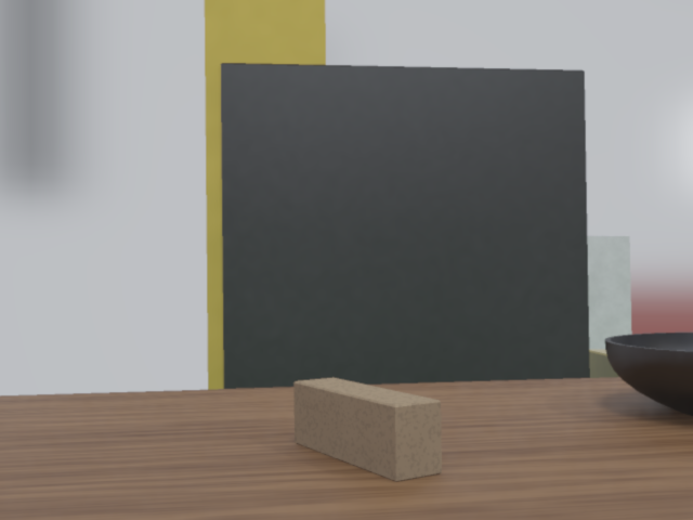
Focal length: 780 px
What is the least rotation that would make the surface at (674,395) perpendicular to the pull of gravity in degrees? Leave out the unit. 39
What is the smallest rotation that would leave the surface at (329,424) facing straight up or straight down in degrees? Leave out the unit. 90
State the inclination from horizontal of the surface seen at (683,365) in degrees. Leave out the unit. 80
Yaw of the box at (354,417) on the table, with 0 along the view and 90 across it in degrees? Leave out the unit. 32
